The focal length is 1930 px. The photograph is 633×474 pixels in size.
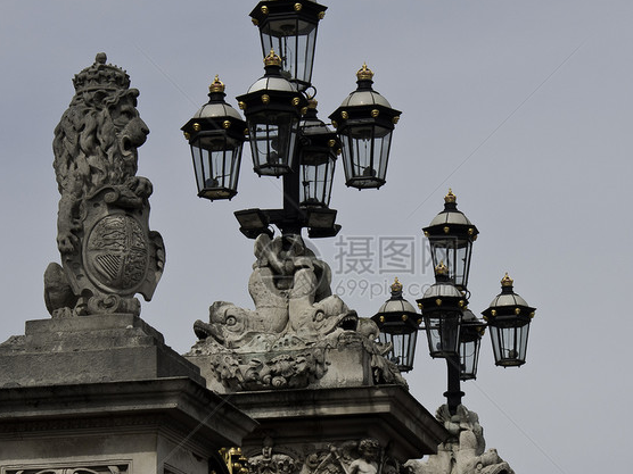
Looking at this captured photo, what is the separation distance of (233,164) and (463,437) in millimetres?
5001

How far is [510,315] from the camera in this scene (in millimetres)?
20652

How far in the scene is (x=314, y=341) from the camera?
13697mm

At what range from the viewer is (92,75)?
11258mm

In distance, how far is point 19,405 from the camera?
1054 centimetres

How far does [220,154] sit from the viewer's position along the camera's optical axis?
48.9 feet

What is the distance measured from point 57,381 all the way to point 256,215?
14.2 ft

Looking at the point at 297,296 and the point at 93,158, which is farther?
the point at 297,296

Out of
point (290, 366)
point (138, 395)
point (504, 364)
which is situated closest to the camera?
point (138, 395)

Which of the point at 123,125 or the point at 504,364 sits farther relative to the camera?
the point at 504,364

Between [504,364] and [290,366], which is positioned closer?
[290,366]

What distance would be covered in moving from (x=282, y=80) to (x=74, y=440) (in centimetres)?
453

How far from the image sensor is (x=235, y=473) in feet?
40.8

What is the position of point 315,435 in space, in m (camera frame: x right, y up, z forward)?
(0.00, -1.40, 13.54)

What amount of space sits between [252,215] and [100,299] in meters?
4.04

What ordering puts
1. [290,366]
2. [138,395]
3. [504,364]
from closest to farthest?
[138,395] → [290,366] → [504,364]

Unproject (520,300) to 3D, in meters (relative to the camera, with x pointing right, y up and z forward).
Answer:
(2.20, -0.69, 20.75)

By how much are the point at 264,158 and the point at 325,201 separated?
1051mm

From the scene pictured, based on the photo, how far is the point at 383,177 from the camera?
1535cm

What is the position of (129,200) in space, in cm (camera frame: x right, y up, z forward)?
(-106, 21, 1092)

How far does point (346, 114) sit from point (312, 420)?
302cm

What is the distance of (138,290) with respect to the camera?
10966mm

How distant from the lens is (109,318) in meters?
10.7
